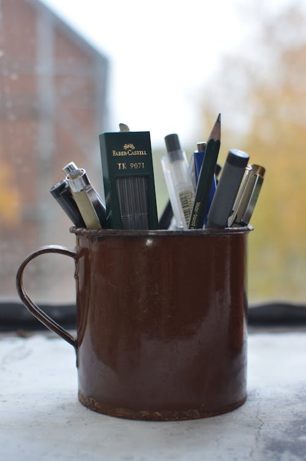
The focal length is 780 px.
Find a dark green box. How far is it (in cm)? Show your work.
Position in the image: (123, 166)
Edge pixels: (125, 131), (131, 228)
Size in pixels = √((131 − 125)² + (228 − 131)²) = 97 px
Actual size ≈ 4.8 cm
Distance from the camera = focal length × actual size ÷ size in pixels = 780 × 4.8 ÷ 97 = 38.6 cm
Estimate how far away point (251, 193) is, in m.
0.404
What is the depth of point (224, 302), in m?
0.386
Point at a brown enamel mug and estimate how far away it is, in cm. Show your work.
Position in the image: (158, 320)
Edge pixels: (86, 229), (220, 412)
Size in pixels = √((220 − 86)² + (412 − 229)²) = 227 px
Actual size ≈ 11.1 cm
Distance from the camera = focal length × actual size ÷ size in pixels = 780 × 11.1 ÷ 227 = 38.1 cm
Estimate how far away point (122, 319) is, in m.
0.377
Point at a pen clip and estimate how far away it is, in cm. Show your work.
Position in the image: (239, 195)
Edge pixels: (229, 226), (250, 165)
Size in pixels = √((250 − 229)² + (226 − 165)²) = 65 px
Actual size ≈ 3.4 cm
Distance from the camera = focal length × actual size ÷ size in pixels = 780 × 3.4 ÷ 65 = 40.8 cm
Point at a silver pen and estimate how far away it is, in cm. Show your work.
Position in the image: (85, 197)
Edge pixels: (69, 163), (100, 228)
Size in pixels = √((100 − 69)² + (228 − 163)²) = 72 px
Actual size ≈ 3.6 cm
Distance from the camera = focal length × actual size ÷ size in pixels = 780 × 3.6 ÷ 72 = 39.0 cm
